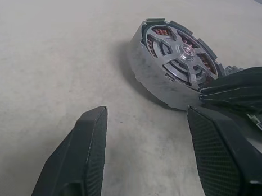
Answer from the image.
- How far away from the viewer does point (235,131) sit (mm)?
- about 73 mm
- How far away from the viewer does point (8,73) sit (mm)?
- about 132 mm
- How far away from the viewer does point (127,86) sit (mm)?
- about 168 mm
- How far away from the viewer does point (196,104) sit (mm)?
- about 171 mm
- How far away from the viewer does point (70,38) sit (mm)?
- about 178 mm
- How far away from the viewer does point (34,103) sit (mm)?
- about 126 mm
